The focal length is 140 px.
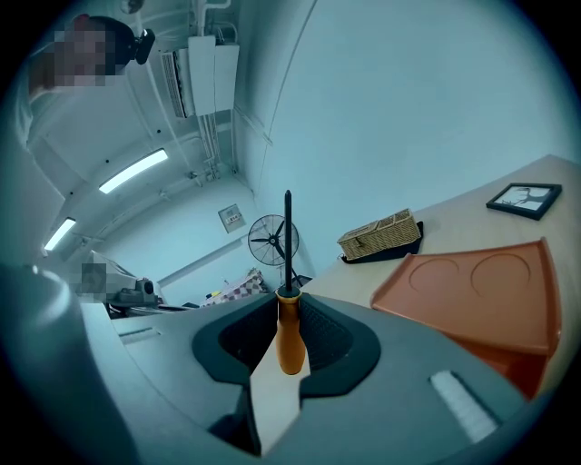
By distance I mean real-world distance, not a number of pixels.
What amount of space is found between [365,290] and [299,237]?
5.815ft

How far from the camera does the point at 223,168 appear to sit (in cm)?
283.2

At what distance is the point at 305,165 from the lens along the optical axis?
3.959ft

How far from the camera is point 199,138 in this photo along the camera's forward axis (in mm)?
1846

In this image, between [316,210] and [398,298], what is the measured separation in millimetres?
1277

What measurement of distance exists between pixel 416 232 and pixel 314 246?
1.48 m

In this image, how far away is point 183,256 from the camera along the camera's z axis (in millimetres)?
2459

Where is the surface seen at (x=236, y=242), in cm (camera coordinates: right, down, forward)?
(-120.2, 34.3, 288.4)

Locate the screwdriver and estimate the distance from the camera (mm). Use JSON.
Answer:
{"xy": [289, 338], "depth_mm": 99}

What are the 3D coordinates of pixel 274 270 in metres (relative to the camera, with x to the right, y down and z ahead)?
(-0.370, 0.967, 2.996)

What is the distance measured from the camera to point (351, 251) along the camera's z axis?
540mm

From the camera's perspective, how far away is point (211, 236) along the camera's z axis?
271.7cm

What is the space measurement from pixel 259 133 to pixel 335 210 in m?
1.38

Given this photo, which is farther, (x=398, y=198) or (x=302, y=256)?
(x=302, y=256)

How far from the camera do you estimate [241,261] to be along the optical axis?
9.356 ft

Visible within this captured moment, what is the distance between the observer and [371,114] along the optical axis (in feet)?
1.77

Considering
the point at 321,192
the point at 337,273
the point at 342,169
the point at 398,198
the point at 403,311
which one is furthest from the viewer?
the point at 321,192

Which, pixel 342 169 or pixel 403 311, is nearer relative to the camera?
pixel 403 311
